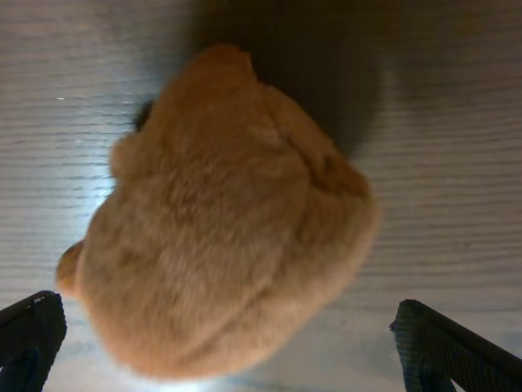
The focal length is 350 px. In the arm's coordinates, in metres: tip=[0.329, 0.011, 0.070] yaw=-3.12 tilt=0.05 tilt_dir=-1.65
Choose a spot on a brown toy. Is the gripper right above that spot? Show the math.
Brown toy: pixel (223, 246)
Where the gripper would land: (225, 324)
Gap right in the image: about -0.001 m
Gap up in the image: about 0.021 m
Image right, in the arm's axes = (cos(yaw), sin(yaw)) = (cos(-3.12), sin(-3.12)) = (-1.000, -0.022)
Image up, in the arm's axes = (-sin(yaw), cos(yaw)) = (0.022, -1.000)
Move = gap right * image right + gap up * image up = -0.001 * (-1.000, -0.022) + 0.021 * (0.022, -1.000) = (0.001, -0.021) m
Target = tip + move = (0.329, 0.011) + (0.001, -0.021) = (0.330, -0.010) m
Distance to move = sqrt(0.001^2 + (-0.021)^2) = 0.021 m
Lined up (within 0.02 m)? 0.021 >= 0.02, so no
